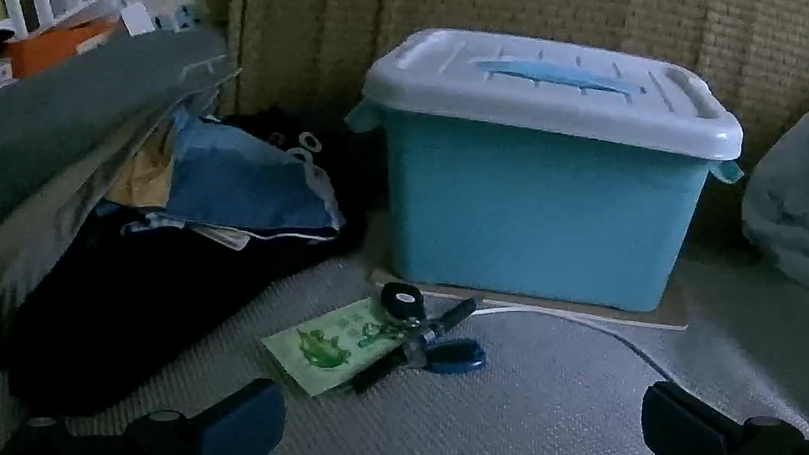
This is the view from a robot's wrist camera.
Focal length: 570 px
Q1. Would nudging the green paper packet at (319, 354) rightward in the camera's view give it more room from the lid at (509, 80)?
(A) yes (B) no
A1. (B)

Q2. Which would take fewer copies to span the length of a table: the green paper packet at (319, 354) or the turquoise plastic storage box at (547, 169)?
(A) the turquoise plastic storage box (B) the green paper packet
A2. (A)

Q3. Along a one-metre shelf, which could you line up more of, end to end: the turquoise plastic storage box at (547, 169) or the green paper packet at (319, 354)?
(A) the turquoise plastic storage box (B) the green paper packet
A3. (B)

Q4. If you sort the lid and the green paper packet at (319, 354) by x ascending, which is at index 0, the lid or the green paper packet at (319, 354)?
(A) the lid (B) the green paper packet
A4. (B)

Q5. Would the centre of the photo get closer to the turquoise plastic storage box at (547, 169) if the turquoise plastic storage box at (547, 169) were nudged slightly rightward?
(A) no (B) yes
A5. (A)

